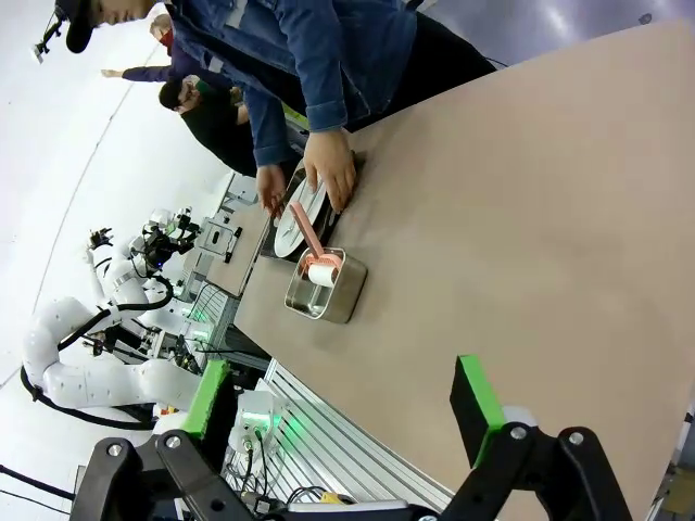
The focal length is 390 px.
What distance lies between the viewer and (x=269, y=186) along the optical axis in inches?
39.82

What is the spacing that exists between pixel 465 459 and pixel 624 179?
0.337 meters

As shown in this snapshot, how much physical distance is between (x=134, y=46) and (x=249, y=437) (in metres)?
4.953

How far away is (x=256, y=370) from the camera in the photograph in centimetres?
213.9

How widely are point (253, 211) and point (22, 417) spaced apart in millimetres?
3563

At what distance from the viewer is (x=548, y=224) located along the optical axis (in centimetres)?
40.2

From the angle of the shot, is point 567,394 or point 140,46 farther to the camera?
point 140,46

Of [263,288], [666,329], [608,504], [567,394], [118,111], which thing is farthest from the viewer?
[118,111]

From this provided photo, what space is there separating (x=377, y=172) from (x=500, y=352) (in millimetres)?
500

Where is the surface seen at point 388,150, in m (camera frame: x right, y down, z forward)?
(0.082, -0.241, 0.788)

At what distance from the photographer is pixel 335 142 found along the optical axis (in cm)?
76.5

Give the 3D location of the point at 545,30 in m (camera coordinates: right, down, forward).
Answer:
(1.182, -1.417, 1.861)

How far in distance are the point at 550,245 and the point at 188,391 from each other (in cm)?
88.3

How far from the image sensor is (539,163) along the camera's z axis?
44.1 cm

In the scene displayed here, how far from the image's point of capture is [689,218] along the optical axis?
25.9 cm

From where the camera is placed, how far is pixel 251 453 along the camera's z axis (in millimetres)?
980

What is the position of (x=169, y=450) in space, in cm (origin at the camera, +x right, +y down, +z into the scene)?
(-4.6, 4.7, 8.6)

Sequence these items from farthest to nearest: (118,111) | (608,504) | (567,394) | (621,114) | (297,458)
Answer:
1. (118,111)
2. (297,458)
3. (621,114)
4. (567,394)
5. (608,504)

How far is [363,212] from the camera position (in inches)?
30.54

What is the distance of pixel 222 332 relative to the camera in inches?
80.49

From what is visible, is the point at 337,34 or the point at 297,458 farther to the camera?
the point at 297,458

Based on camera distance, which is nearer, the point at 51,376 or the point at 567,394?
the point at 567,394

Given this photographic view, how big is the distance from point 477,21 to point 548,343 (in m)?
3.066
